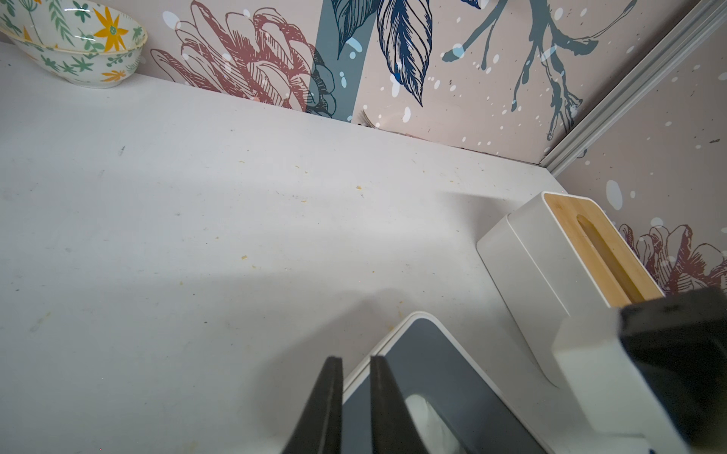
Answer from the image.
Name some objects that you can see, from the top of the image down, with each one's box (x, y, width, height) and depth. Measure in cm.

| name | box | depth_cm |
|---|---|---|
| white box | [477, 192, 133, 195] | 27.7 |
| gray tray | [341, 313, 208, 141] | 17.0 |

